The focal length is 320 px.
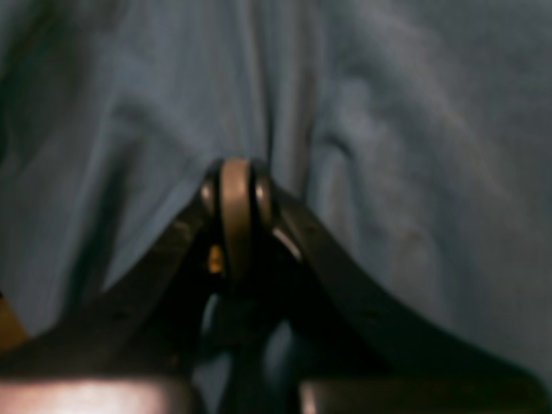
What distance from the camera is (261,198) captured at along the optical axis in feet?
0.304

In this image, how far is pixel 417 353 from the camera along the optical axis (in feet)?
0.167

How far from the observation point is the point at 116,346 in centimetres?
4.8

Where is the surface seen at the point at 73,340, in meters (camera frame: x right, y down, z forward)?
(-0.033, 0.022, 0.048)

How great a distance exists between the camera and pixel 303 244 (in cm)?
7.8

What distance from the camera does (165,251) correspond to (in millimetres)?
72

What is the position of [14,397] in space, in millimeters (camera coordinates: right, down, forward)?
(-30, 22, 33)

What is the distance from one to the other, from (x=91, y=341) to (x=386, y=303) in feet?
0.172

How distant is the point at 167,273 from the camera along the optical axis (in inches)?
2.59

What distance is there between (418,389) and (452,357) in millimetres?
15

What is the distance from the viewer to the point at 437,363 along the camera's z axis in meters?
0.049

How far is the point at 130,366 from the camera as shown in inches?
1.91

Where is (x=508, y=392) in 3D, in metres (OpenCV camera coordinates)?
(0.028, 0.022, 0.040)

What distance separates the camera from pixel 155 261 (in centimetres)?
6.9

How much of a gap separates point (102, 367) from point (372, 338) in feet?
0.139
